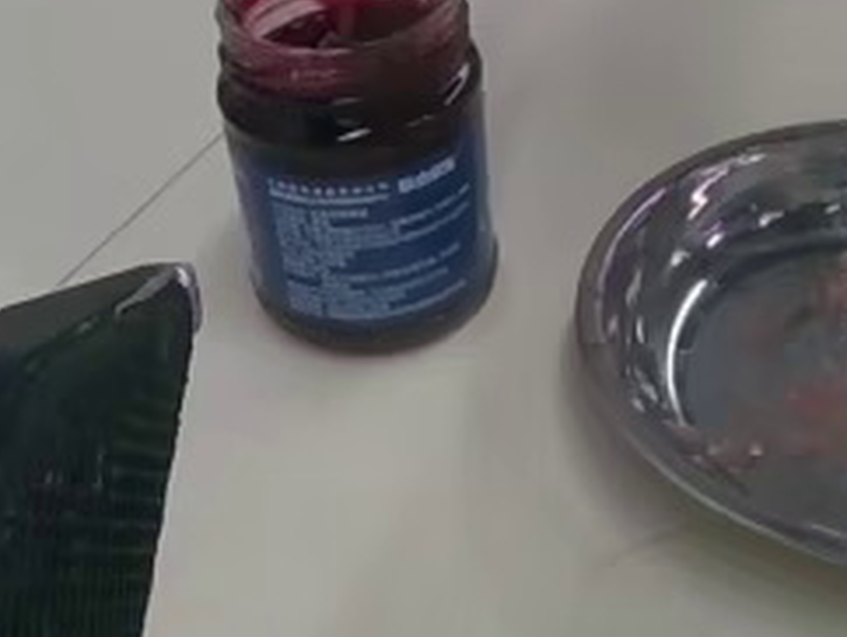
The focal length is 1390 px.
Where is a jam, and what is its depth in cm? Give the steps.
Location: (337, 253)
Opposite edges: (233, 154), (481, 136)
Size in pixels = √((481 − 233)² + (154 − 136)²) = 249 px
Physical size ≈ 5.1 cm
Distance = focal length × physical size ÷ size in pixels = 1390 × 5.1 ÷ 249 = 28.5 cm
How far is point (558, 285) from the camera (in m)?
0.328
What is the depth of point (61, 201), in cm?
36.4
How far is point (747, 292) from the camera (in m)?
0.317
